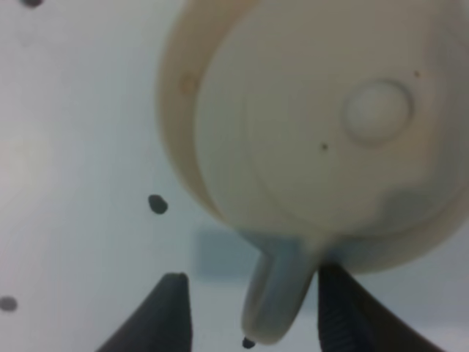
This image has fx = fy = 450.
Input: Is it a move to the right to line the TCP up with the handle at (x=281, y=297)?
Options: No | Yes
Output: Yes
